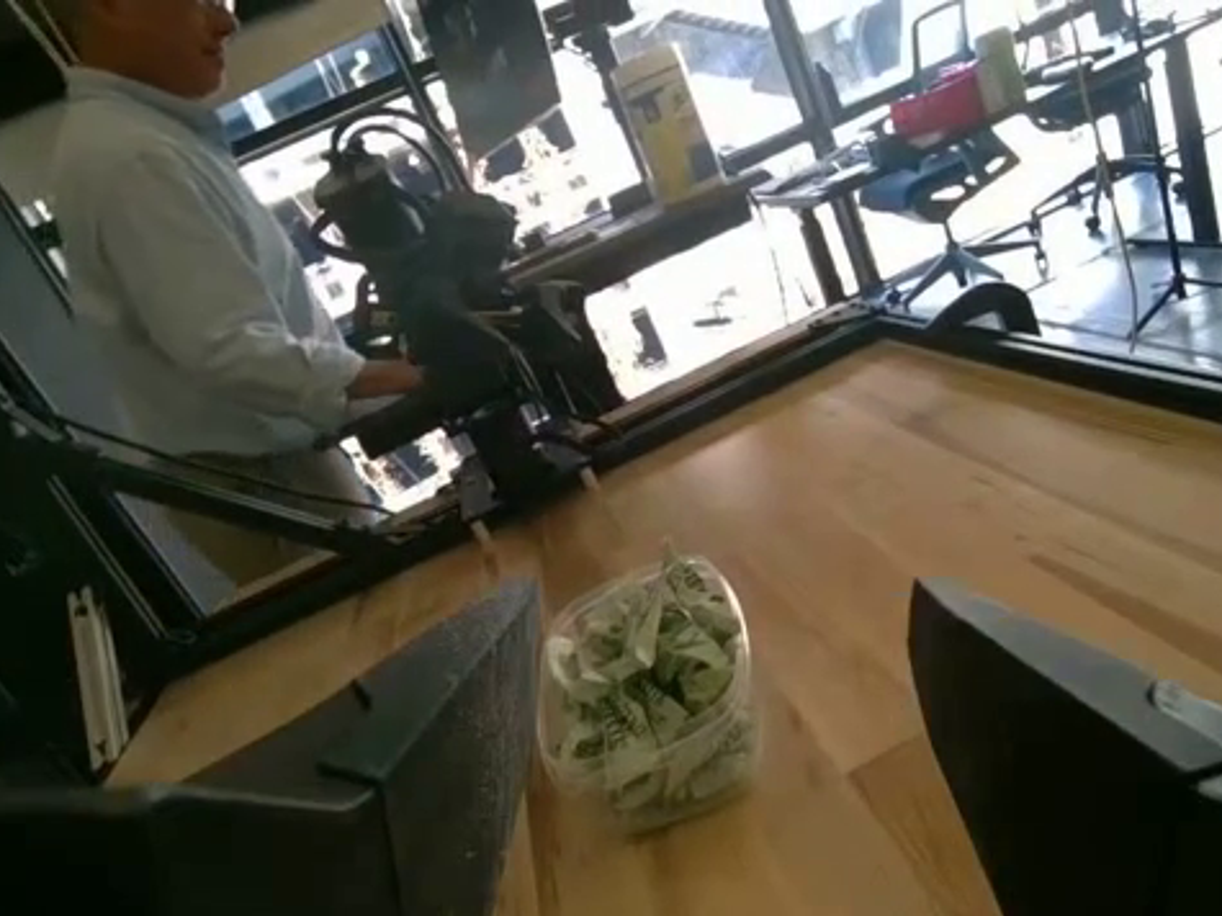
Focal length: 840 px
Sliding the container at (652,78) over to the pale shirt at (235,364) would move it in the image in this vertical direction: down.
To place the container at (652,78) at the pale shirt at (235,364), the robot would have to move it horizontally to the left in the image.
